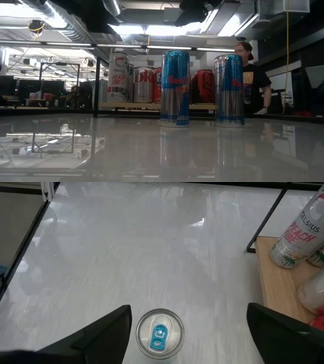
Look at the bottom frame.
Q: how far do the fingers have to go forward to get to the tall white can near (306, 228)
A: approx. 18.0 cm
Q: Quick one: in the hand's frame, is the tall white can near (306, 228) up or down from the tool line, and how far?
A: 3.9 cm up
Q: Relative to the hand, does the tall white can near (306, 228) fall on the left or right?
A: right
